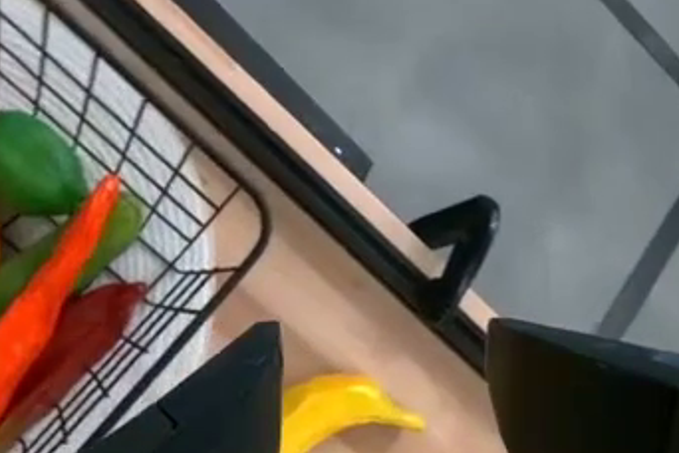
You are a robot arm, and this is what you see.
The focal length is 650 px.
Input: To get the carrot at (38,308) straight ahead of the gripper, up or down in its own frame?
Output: down
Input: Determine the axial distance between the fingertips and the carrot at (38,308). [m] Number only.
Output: 0.199
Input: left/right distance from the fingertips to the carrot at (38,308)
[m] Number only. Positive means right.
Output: -0.159
